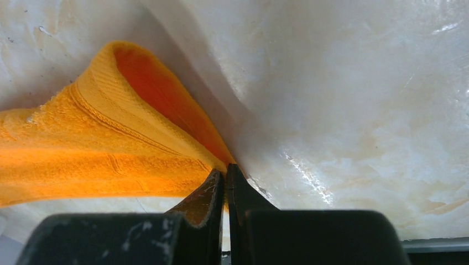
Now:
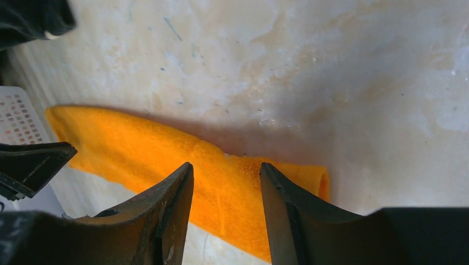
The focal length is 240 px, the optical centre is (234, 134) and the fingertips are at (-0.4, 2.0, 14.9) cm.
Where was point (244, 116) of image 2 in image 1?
[25, 32]
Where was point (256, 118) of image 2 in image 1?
[34, 25]
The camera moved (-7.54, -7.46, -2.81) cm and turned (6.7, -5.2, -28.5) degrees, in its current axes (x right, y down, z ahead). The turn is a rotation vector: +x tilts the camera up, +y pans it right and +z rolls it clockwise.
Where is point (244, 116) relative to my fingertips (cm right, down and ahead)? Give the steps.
Match in image 1: (25, 32)
Lens distortion: small
Without the rotation = (25, 32) rotated by (-6.7, 5.2, 28.5) degrees = (128, -4)
Disparity in y = -4 - 116 = -120 px
Pixels from centre = -4 - 134 = -138 px
Depth = (focal length * move down - pixels from centre * move ahead) / disparity = (240 * (-7.46) - (-138) * (-2.81)) / (-120) = (-1790.4 - 387.78) / (-120) = -2178.18 / (-120) = 18.2 cm
Right of the camera = (x - centre x) * depth / focal length = (244 - 234) * 18.2 / 240 = 0.8 cm
Down from the camera = (y - centre y) * depth / focal length = (116 - 134) * 18.2 / 240 = -1.4 cm
From the fingertips = (right, down, depth) - fingertips = (0.8, -1.4, 18.2) - (-0.4, 2.0, 14.9) = (1.2, -3.4, 3.3) cm
If I closed now, would that point be between the fingertips? no
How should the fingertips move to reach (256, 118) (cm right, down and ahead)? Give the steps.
Match in image 1: (34, 25)
Lens distortion: small
Without the rotation = (34, 25) rotated by (-6.7, 5.2, 28.5) degrees = (138, -5)
Disparity in y = -5 - 118 = -123 px
Pixels from centre = -5 - 134 = -139 px
Depth = (focal length * move down - pixels from centre * move ahead) / disparity = (240 * (-7.46) - (-139) * (-2.81)) / (-123) = (-1790.4 - 390.59) / (-123) = -2180.99 / (-123) = 17.7 cm
Right of the camera = (x - centre x) * depth / focal length = (256 - 234) * 17.7 / 240 = 1.6 cm
Down from the camera = (y - centre y) * depth / focal length = (118 - 134) * 17.7 / 240 = -1.2 cm
From the fingertips = (right, down, depth) - fingertips = (1.6, -1.2, 17.7) - (-0.4, 2.0, 14.9) = (2.0, -3.2, 2.8) cm
If I closed now, would that point be between the fingertips? no
